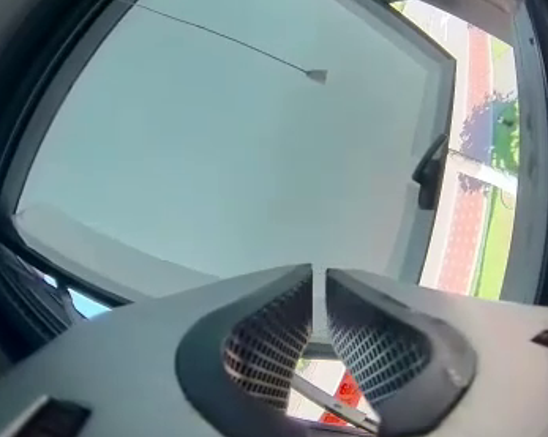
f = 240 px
> How far is point 466,13 from point 242,259 in m? Digits only.
0.792
> Where along the depth axis is point 242,259, counting from the camera in m? Digits only.
0.421
> What is the distance between the camera and point 466,13 in m? Digits only.
0.331
> How far does the camera sit from point 225,175 in m? Digits only.
0.399
